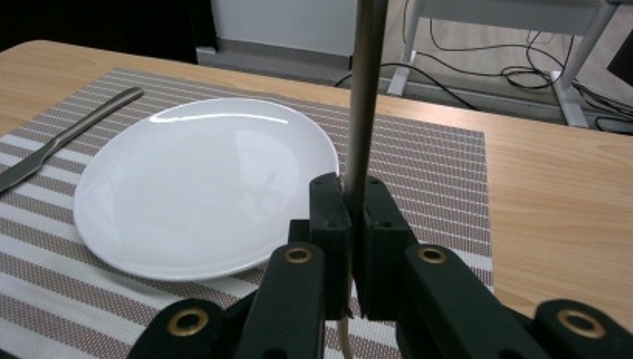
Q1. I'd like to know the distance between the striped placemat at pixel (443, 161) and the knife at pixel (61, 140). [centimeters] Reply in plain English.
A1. The 3D distance between the striped placemat at pixel (443, 161) and the knife at pixel (61, 140) comes to 35.4 cm.

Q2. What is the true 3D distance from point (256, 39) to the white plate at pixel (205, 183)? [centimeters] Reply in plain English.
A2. Measured in 3D, the distance from point (256, 39) to the white plate at pixel (205, 183) is 179.6 cm.

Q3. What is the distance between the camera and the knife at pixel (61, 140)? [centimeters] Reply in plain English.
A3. Relative to the camera, the knife at pixel (61, 140) sits at a depth of 31.3 cm.

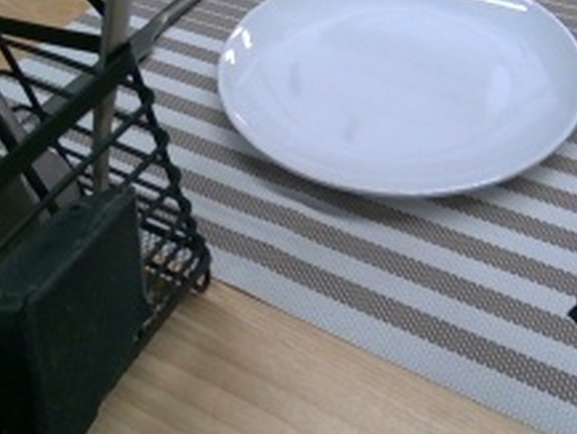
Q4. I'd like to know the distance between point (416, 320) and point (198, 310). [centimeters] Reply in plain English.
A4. The 3D distance between point (416, 320) and point (198, 310) comes to 9.2 cm.

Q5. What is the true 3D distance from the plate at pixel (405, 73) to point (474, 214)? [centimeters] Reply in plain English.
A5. Measured in 3D, the distance from the plate at pixel (405, 73) to point (474, 214) is 10.5 cm.

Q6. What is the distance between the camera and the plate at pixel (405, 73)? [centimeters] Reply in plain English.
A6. Relative to the camera, the plate at pixel (405, 73) sits at a depth of 32.9 cm.

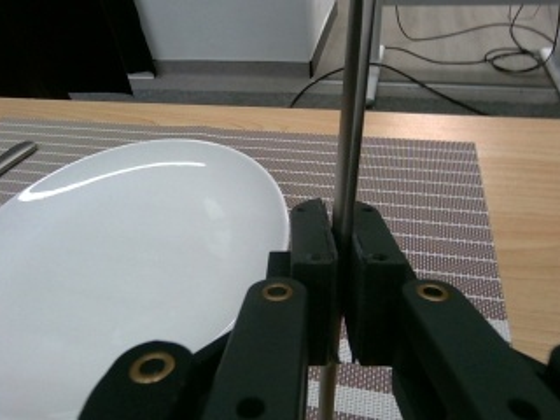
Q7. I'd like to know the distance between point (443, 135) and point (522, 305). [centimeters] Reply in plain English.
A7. The 3D distance between point (443, 135) and point (522, 305) comes to 15.1 cm.

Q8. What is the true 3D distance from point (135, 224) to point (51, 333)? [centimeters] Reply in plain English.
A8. Measured in 3D, the distance from point (135, 224) to point (51, 333) is 8.0 cm.

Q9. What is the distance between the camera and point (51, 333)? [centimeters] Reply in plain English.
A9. Relative to the camera, point (51, 333) sits at a depth of 20.7 cm.

